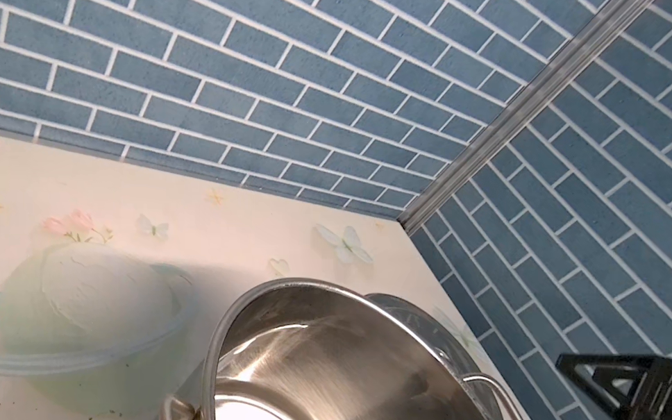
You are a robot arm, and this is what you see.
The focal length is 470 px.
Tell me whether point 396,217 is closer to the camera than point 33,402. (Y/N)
N
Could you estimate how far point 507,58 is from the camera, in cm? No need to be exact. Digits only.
86
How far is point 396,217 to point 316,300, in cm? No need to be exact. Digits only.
69
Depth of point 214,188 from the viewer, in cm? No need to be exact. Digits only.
68
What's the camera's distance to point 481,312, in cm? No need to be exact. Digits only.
95
